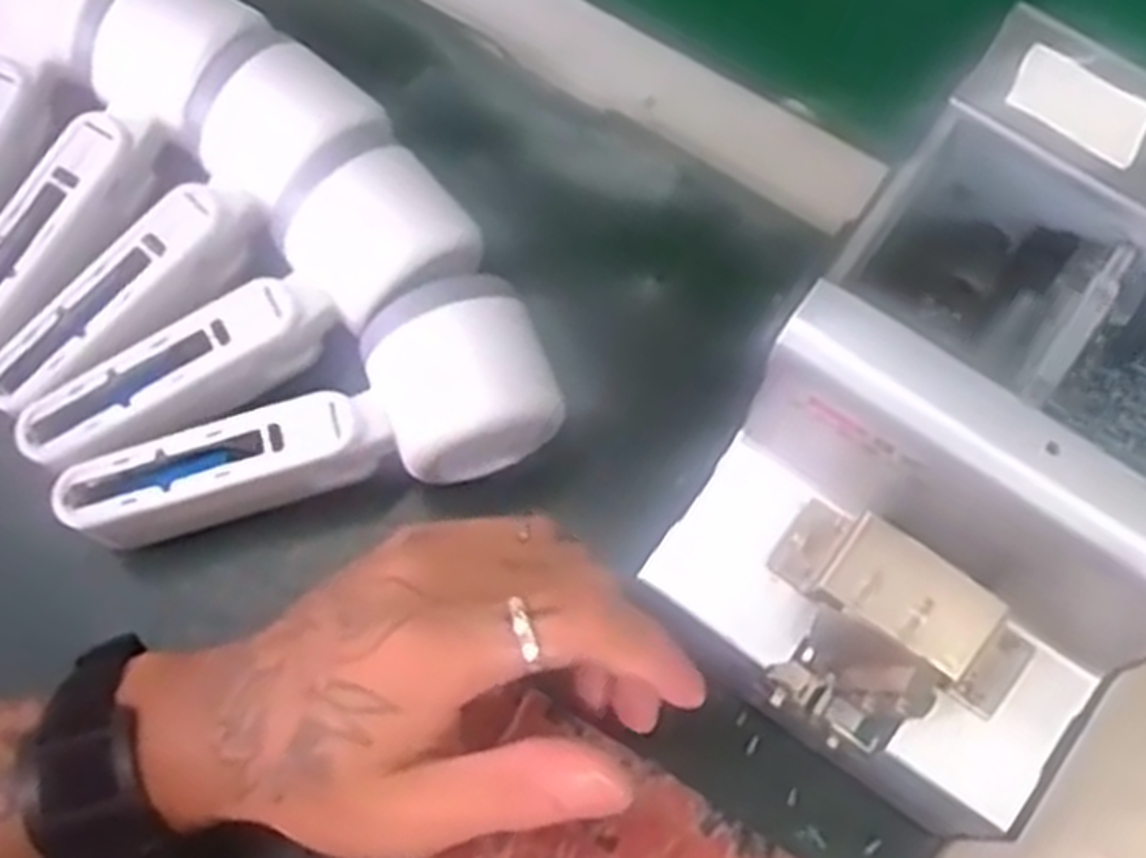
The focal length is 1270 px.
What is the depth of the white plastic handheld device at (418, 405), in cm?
42.5
